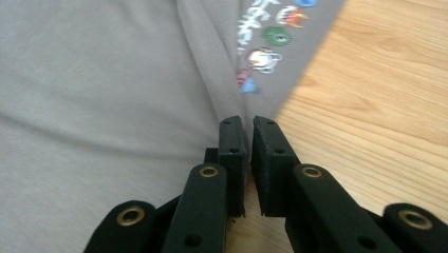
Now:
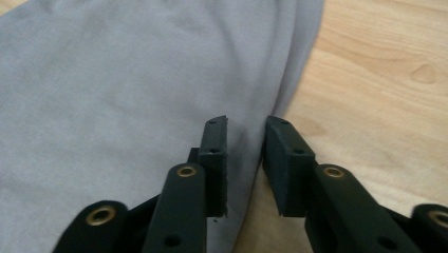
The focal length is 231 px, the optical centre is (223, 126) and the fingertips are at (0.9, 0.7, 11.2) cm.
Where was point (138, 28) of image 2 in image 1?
out of view
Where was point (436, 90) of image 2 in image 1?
[401, 56]
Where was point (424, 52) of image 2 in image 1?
[390, 29]
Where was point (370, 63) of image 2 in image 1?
[350, 35]
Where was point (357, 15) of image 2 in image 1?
out of view
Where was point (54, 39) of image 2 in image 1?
out of view
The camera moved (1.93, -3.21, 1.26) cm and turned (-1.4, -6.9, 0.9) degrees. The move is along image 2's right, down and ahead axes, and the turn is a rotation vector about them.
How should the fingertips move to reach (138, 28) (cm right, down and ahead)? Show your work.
Same point in image 1: out of view, so can't triangulate
Depth ~ 14.7 cm
Right of the camera = (x - centre x) * depth / focal length = (138 - 223) * 14.7 / 231 = -5.4 cm
Down from the camera = (y - centre y) * depth / focal length = (28 - 126) * 14.7 / 231 = -6.2 cm
Offset = (right, down, depth) - fingertips = (-5.4, -6.2, 14.7) - (0.9, 0.7, 11.2) = (-6.3, -6.9, 3.5) cm
Is that point where the fingertips would close? no
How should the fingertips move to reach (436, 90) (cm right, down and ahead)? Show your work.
Same point in image 1: (401, 56)
Lens distortion: small
Corrected for the turn = (401, 56) rotated by (1.4, 6.9, -0.9) degrees = (451, 38)
Disparity in y = 38 - 90 = -52 px
Pixels from centre = 38 - 126 = -88 px
Depth = (focal length * move down - pixels from centre * move ahead) / disparity = (231 * (-3.21) - (-88) * 1.26) / (-52) = (-741.51 - (-110.88)) / (-52) = -630.63 / (-52) = 12.1 cm
Right of the camera = (x - centre x) * depth / focal length = (436 - 223) * 12.1 / 231 = 11.2 cm
Down from the camera = (y - centre y) * depth / focal length = (90 - 126) * 12.1 / 231 = -1.9 cm
Offset = (right, down, depth) - fingertips = (11.2, -1.9, 12.1) - (0.9, 0.7, 11.2) = (10.3, -2.6, 0.9) cm
Is that point where the fingertips would close? no
